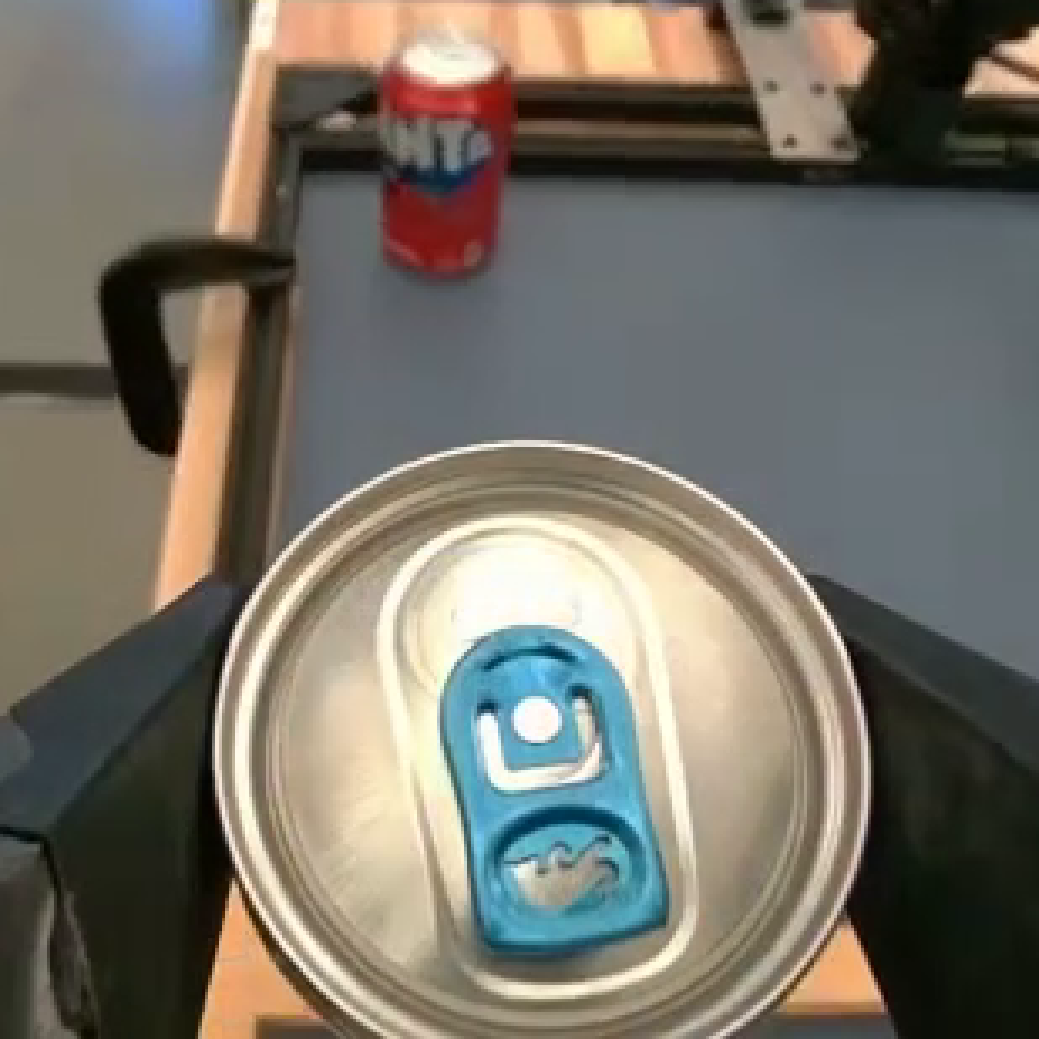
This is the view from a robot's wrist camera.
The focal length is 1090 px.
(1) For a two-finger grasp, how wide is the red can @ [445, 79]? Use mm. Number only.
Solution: 62
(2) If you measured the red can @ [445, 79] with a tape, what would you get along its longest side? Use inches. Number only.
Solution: 4.9
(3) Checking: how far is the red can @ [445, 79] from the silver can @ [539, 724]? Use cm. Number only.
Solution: 46.8
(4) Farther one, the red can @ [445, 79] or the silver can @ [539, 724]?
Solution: red can
